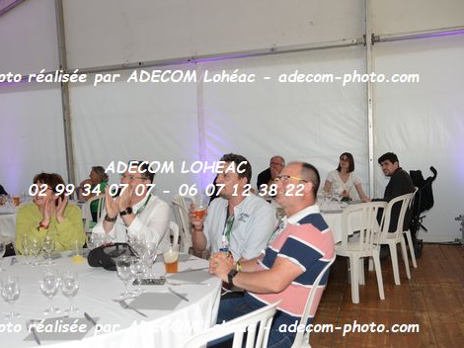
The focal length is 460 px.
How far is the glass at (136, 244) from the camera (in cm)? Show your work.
Opposite edges: (135, 235), (139, 257)
True size ~ 11.9 cm
Size in the image = sqrt((139 - 135)**2 + (257 - 235)**2) = 22 px
Distance = focal length * true size / size in the image = 460 * 11.9 / 22 = 248.8 cm
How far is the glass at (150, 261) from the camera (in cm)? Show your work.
Opposite edges: (150, 242), (148, 277)
True size ~ 18.7 cm
Size in the image = sqrt((150 - 148)**2 + (277 - 242)**2) = 35 px
Distance = focal length * true size / size in the image = 460 * 18.7 / 35 = 245.8 cm
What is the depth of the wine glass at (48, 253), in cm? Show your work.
Opposite edges: (48, 236), (47, 266)
True size ~ 16.6 cm
Size in the image = sqrt((48 - 47)**2 + (266 - 236)**2) = 30 px
Distance = focal length * true size / size in the image = 460 * 16.6 / 30 = 254.5 cm
